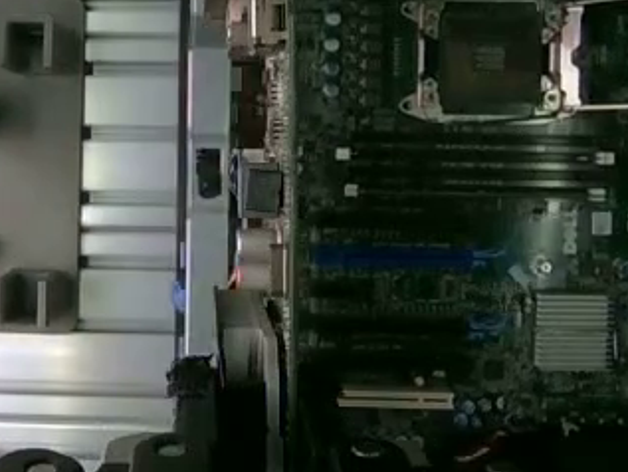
depth to the spot at pixel (581, 199): 0.48m.
estimated 3D distance, the spot at pixel (115, 258) to the spot at pixel (581, 199): 0.28m.
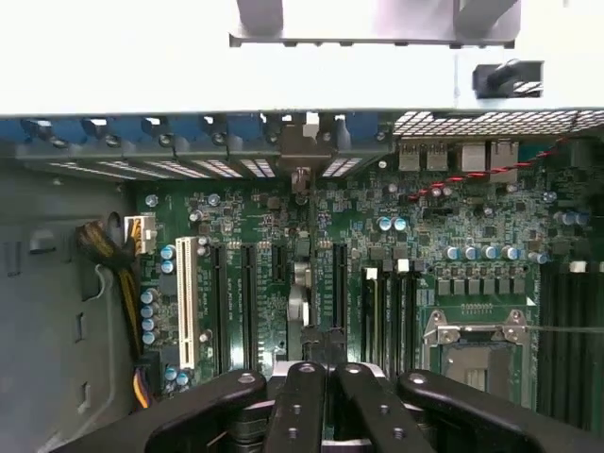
depth to the spot at pixel (176, 228): 0.25m.
estimated 3D distance, the spot at pixel (251, 136) to the spot at pixel (516, 218): 0.21m.
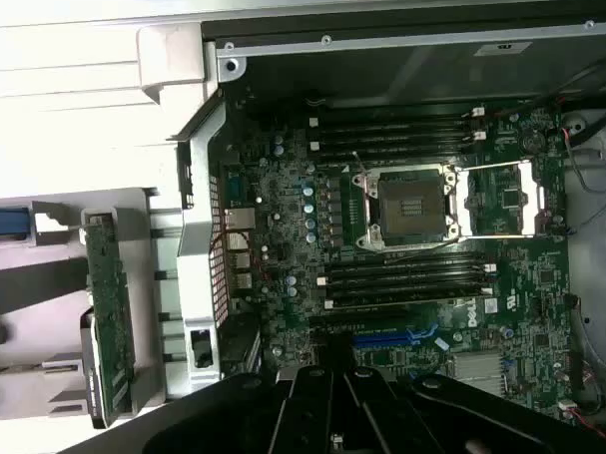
depth to the spot at pixel (423, 272): 0.35m.
estimated 3D distance, the spot at pixel (430, 96) to the spot at pixel (219, 165): 0.19m.
